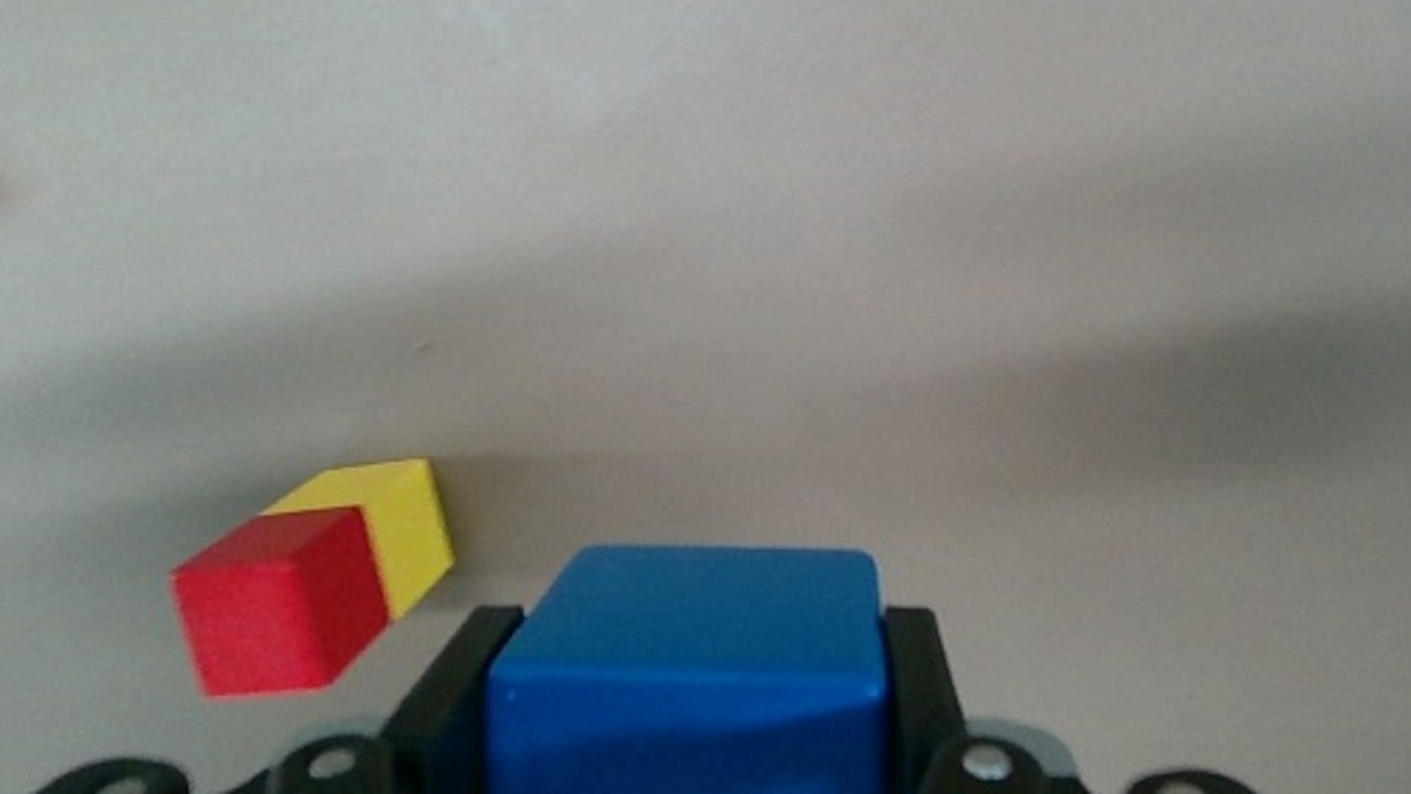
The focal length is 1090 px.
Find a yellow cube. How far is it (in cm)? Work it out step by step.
Pixel: (398, 499)
Edge pixels: (327, 471), (447, 570)
Size in the image = sqrt((447 - 327)^2 + (570 - 471)^2) = 156 px
Physical size ≈ 6.4 cm
Distance from the camera = focal length * physical size / size in the image = 1090 * 6.4 / 156 = 44.7 cm
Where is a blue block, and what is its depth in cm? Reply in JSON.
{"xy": [688, 696], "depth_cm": 13.6}
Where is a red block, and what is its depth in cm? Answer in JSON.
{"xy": [280, 603], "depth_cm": 36.4}
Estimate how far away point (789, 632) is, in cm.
14.9
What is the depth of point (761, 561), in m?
0.175
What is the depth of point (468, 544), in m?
0.462
